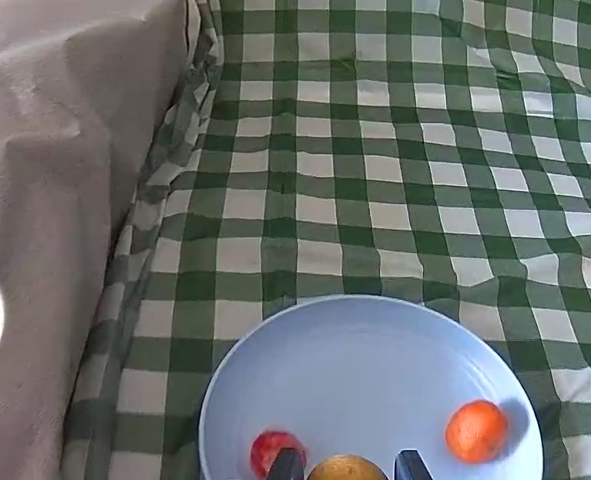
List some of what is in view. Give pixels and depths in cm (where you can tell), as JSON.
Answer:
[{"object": "green checked cloth", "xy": [523, 41], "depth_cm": 58.8}, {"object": "orange fruit", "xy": [477, 431], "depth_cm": 29.7}, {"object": "red fruit", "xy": [270, 451]}, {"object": "light blue plate", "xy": [361, 365], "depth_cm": 35.5}]

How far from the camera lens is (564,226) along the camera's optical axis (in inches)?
18.83

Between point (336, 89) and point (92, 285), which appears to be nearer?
point (92, 285)

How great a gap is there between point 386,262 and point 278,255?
3.23 inches

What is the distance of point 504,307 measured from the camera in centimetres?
41.1

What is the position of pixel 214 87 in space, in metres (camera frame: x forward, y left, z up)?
(0.566, 0.083, 0.156)

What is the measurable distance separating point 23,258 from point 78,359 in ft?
0.242

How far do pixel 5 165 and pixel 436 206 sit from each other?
0.348 m

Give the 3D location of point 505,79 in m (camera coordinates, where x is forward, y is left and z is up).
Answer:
(0.586, -0.226, 0.183)

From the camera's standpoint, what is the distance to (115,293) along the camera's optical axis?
14.66 inches

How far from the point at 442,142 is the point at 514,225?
0.117 m

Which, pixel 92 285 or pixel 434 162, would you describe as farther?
pixel 434 162

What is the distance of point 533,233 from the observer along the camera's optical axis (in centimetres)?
47.3

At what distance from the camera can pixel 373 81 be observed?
592mm

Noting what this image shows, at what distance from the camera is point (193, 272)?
41.2 cm

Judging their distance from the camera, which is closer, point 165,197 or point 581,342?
point 581,342

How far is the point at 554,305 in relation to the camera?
41.5 centimetres

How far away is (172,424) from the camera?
0.324m
